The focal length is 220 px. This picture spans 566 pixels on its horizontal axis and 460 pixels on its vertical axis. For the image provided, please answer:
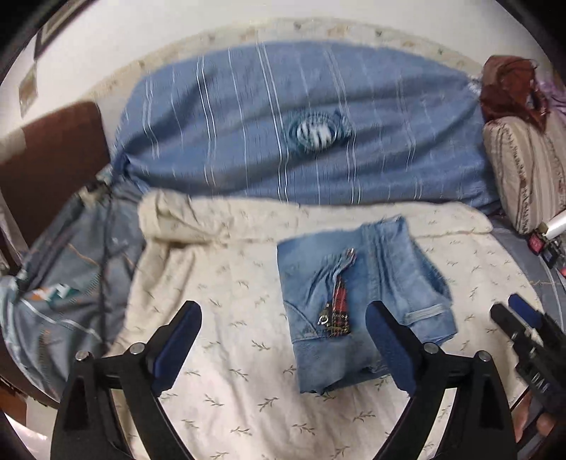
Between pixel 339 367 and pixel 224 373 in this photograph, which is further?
pixel 224 373

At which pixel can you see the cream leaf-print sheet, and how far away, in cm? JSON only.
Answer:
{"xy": [226, 354], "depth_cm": 25.2}

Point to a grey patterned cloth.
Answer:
(67, 283)

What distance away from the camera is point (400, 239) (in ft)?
0.896

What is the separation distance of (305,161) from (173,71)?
0.449m

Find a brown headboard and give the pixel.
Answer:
[53,159]

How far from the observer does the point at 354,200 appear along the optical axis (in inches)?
17.74

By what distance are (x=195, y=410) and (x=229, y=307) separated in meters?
0.164

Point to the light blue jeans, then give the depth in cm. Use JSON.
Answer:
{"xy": [357, 304], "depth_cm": 22.8}

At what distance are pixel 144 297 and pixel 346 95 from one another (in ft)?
1.927

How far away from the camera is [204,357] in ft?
0.810

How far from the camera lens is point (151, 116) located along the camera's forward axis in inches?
15.40

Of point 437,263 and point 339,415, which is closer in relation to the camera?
point 339,415

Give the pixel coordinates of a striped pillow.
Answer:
(523,170)

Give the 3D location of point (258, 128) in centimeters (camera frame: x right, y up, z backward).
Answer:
(-5.4, 25.9, -43.9)

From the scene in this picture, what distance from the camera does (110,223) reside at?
0.371 metres

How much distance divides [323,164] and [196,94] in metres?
0.350

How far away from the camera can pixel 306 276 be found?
263 mm

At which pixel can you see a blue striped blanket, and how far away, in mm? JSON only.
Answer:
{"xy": [304, 127], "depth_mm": 428}

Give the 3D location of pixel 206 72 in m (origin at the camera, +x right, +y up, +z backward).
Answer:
(-0.182, 0.414, -0.380)

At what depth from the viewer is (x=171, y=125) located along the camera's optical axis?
421 mm

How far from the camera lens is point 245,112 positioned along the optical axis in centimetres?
42.7
